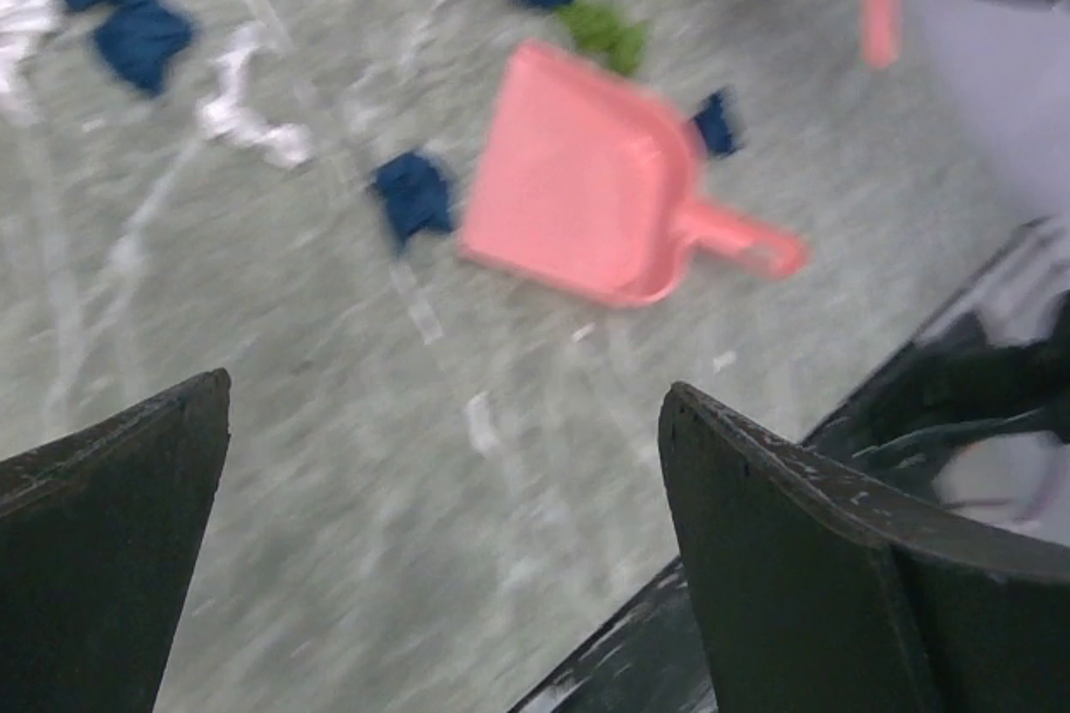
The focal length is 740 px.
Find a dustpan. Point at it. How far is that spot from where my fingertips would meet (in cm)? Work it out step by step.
Where the fingertips would meet: at (440, 393), depth ≈ 14.9 cm
Dustpan: at (592, 216), depth ≈ 43.9 cm
Ahead = object depth − fingertip depth = 43.9 − 14.9 = 29.0 cm
Right of the fingertips ≈ 7.8 cm
Down from the fingertips ≈ -7.0 cm
Total distance = √(ahead² + right² + down²) = √(29.0² + 7.8² + (-7.0)²) = 30.8 cm
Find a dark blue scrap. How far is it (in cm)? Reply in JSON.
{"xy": [148, 31], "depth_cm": 32.7}
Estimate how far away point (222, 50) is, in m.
0.356
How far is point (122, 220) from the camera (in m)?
0.316
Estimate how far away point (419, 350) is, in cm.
36.6
